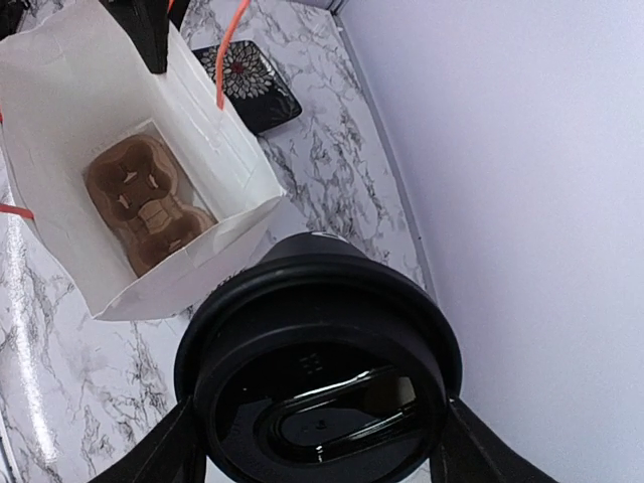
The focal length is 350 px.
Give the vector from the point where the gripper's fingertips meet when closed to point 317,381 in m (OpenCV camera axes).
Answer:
(0.000, -0.017, -0.014)

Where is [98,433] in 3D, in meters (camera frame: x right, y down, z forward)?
(-0.259, 0.233, 0.316)

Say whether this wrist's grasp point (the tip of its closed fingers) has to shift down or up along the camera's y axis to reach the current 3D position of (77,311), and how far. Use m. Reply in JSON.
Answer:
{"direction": "down", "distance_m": 0.036}

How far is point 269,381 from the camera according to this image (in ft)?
0.26

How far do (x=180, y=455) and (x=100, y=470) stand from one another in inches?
15.61

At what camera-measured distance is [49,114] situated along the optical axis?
223mm

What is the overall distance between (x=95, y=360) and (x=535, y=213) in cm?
65.1

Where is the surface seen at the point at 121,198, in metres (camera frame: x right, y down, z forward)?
(-0.212, -0.044, 0.341)

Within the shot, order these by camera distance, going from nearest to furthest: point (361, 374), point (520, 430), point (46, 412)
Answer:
point (361, 374)
point (46, 412)
point (520, 430)

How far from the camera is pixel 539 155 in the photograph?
44.8cm

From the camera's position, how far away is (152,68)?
0.20 m

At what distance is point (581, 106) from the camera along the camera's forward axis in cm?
37.5

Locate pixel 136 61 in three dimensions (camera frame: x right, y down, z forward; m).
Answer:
(-0.155, -0.155, 0.249)

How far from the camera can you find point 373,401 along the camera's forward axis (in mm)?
82

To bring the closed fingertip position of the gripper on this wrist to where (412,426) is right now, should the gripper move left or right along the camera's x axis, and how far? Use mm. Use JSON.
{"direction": "right", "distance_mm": 25}

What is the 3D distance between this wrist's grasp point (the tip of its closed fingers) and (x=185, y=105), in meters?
0.20

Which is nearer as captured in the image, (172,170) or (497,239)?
(172,170)

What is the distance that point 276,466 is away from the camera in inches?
3.27

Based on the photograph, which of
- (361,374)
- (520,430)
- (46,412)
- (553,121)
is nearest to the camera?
(361,374)

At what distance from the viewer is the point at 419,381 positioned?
77 mm

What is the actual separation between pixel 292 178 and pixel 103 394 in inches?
16.61

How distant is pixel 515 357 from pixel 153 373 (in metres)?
0.56

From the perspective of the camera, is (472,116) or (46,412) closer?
(46,412)

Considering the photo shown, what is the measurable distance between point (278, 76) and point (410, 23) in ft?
1.04

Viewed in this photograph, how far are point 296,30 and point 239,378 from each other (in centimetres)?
78.6

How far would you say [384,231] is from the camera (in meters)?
0.62
